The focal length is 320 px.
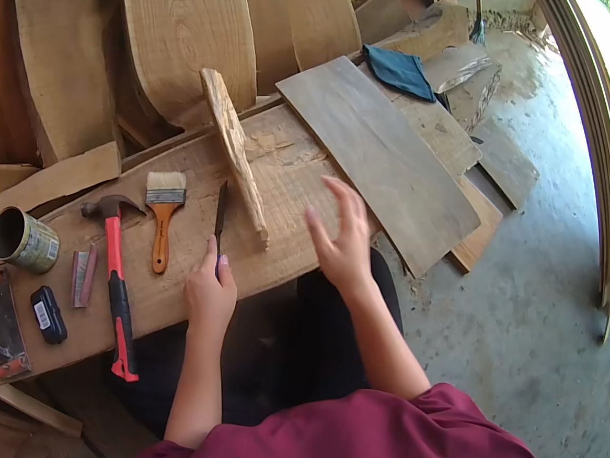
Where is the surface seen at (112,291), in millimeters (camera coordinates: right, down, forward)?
(-317, 109, 462)

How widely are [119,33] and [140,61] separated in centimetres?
9.3

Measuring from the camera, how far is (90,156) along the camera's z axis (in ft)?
1.786

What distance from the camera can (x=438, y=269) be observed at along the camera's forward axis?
0.878 m

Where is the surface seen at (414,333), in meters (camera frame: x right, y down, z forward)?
(0.309, 0.283, 0.818)

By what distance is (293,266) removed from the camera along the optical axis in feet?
1.763

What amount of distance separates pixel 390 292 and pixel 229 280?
0.341 meters

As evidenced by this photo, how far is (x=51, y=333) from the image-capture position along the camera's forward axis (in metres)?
0.414

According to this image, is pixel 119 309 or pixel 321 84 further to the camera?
pixel 321 84

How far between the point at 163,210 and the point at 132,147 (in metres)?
0.238

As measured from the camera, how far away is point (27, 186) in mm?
502

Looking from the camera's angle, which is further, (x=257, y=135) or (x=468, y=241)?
(x=468, y=241)

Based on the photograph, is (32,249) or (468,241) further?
(468,241)

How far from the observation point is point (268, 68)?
0.748m

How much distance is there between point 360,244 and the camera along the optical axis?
0.399 m

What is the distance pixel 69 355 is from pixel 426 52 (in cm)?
117.8

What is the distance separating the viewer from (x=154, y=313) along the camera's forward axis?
473 millimetres

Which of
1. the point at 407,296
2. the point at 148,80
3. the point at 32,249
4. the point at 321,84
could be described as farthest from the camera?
the point at 407,296

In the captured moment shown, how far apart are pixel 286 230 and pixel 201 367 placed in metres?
0.268

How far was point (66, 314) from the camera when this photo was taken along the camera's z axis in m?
0.446

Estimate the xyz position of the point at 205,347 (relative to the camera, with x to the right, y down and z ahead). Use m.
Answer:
(-0.133, 0.166, 0.409)

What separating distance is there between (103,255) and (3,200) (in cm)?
33.6

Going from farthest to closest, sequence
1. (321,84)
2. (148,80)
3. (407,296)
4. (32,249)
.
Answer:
1. (407,296)
2. (321,84)
3. (148,80)
4. (32,249)
